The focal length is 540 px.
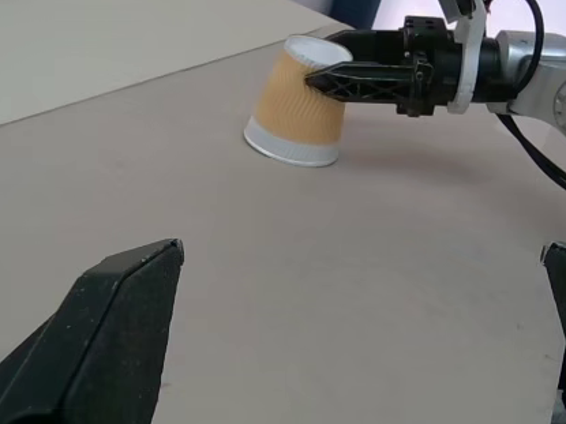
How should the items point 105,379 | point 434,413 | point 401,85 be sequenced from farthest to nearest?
point 401,85, point 434,413, point 105,379

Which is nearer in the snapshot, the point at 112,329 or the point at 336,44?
the point at 112,329

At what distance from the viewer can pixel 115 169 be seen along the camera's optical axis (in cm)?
37.4

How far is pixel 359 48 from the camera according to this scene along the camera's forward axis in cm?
43.4

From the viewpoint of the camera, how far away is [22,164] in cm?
35.8

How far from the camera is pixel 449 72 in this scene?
38.0cm

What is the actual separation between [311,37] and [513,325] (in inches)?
10.13

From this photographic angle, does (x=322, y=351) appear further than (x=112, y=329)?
Yes

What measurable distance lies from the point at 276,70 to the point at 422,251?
0.577ft

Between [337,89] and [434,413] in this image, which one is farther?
[337,89]

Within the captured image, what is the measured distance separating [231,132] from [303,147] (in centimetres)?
6.6

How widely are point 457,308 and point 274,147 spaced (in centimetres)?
18.4

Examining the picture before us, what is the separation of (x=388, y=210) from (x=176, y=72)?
24.7 centimetres

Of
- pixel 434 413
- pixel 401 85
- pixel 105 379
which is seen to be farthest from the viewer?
pixel 401 85

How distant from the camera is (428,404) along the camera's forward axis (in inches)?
10.88

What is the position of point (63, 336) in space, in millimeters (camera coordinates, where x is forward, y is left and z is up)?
(68, 27, -15)

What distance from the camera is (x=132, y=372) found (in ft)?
0.26

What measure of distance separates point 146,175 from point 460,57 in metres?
0.23

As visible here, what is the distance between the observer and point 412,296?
0.34 m

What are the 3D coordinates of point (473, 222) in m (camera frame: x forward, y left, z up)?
(0.418, -0.151, -0.009)

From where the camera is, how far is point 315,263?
0.34 m

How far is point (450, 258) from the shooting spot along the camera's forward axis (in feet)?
1.23

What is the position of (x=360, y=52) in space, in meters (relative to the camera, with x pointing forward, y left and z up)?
(0.434, -0.063, 0.128)
